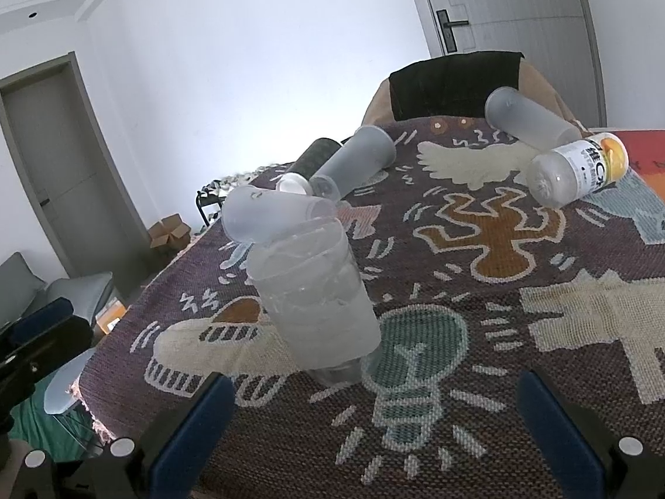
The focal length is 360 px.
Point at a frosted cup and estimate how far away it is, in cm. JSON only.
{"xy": [366, 151], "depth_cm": 57.6}
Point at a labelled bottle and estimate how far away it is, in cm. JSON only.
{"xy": [561, 175], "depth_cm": 33.1}
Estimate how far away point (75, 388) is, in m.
0.324
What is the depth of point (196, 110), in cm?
203.3
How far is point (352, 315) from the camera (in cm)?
21.6
